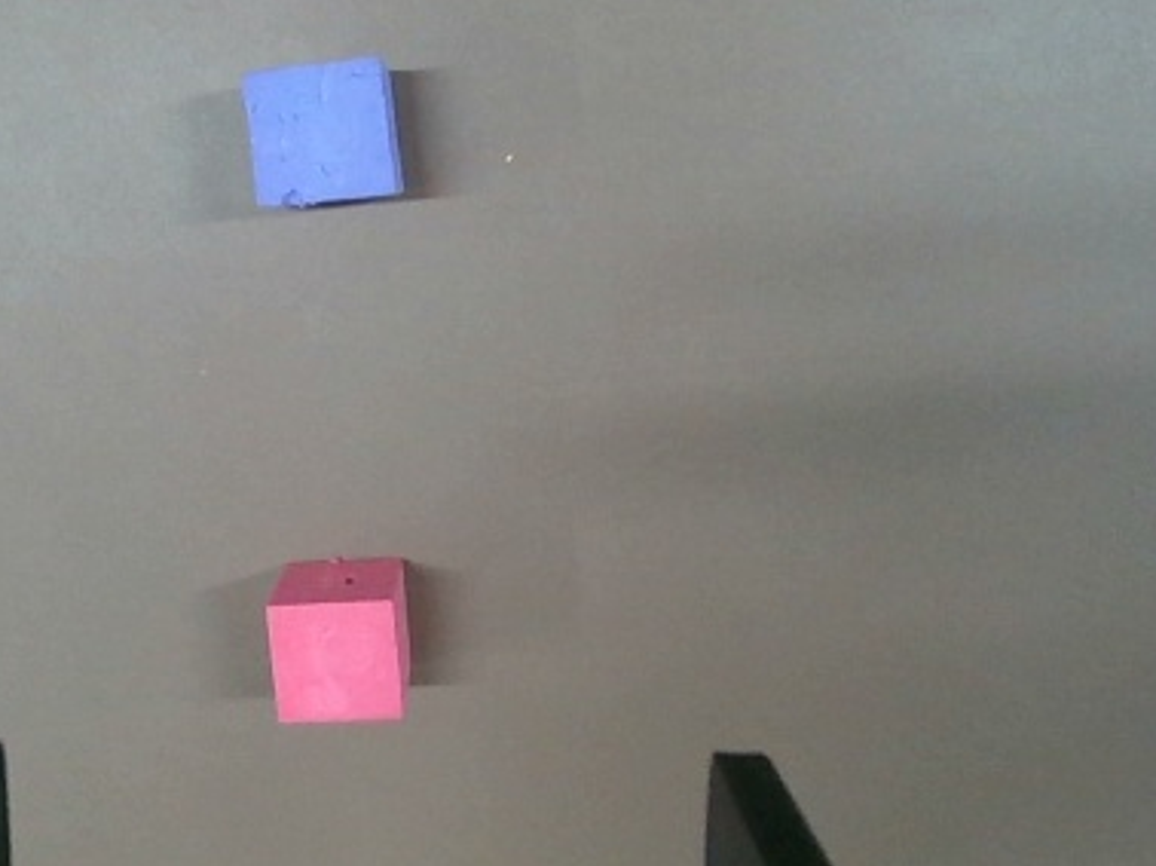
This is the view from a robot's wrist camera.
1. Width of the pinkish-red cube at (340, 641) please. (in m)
0.066
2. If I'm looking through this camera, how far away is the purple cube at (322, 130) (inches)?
20.2
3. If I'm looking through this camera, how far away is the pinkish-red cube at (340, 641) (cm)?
55.2
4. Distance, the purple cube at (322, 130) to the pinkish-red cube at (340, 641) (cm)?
23.3
